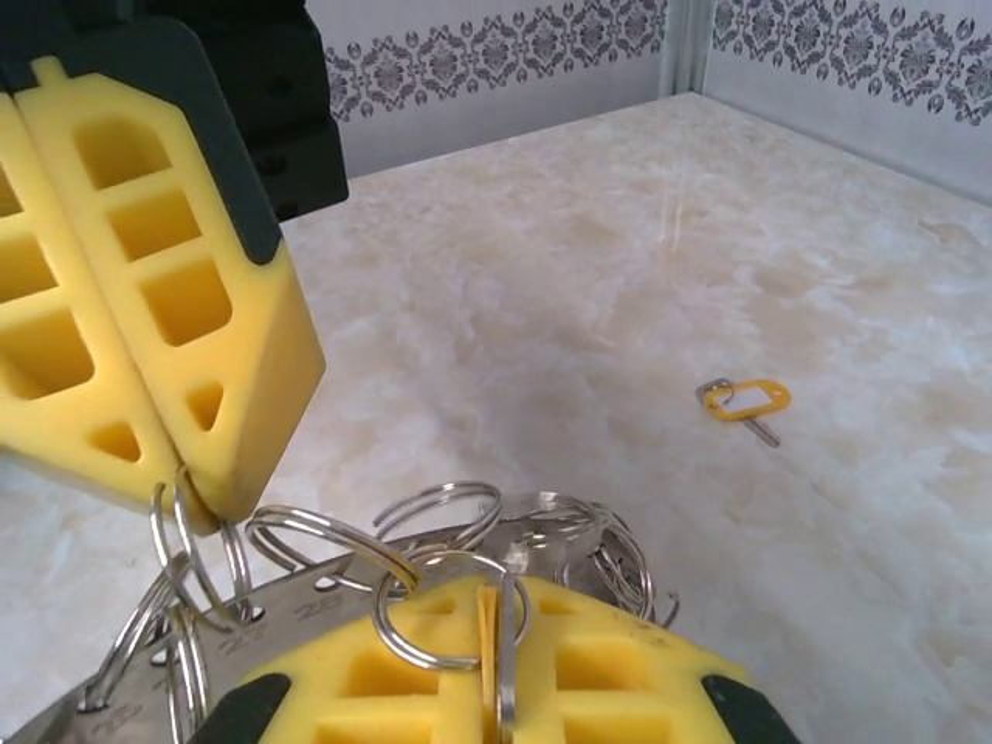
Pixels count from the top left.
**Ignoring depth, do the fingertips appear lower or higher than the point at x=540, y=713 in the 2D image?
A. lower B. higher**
B.

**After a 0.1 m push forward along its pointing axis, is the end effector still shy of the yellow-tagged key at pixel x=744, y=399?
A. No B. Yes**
B.

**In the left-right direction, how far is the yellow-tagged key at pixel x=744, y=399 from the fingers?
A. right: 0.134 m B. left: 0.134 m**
A.

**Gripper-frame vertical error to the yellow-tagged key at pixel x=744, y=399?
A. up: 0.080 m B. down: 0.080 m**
B.

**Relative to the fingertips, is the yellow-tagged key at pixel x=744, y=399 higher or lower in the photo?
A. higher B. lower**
A.

